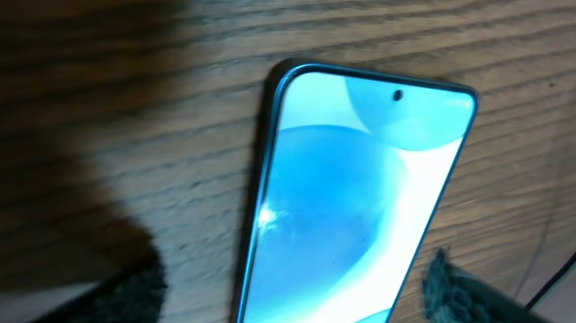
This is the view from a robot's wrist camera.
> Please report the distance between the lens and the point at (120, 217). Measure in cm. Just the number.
8.6
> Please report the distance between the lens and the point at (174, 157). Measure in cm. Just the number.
8.4
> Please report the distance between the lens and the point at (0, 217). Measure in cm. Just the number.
7.4
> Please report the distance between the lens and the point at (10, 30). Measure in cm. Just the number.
6.1
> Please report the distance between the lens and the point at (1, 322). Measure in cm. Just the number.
8.5
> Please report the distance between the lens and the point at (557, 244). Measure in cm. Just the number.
22.1
